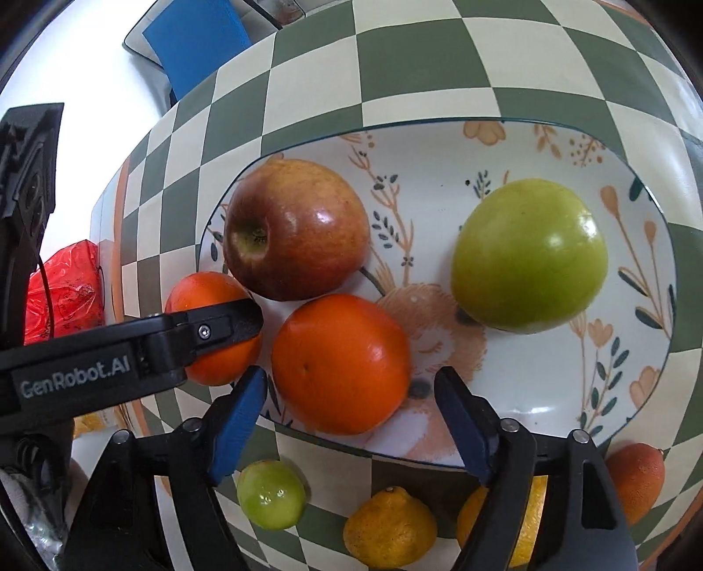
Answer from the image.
[request] If I stand where the camera is, which way do I move my hand to go from the green apple at (530, 254) to the red apple at (294, 229), right or left?
a: left
b: right
[reply] a
[request] Swinging the camera left or right: which one points it more away from the green apple at (530, 254)?
a: right
b: left
[reply] b
[request] If the arm swaps the places of the small green fruit at (270, 494) and the yellow citrus, which way does the small green fruit at (270, 494) travel in the image, left or right?
a: left
b: right
[reply] b
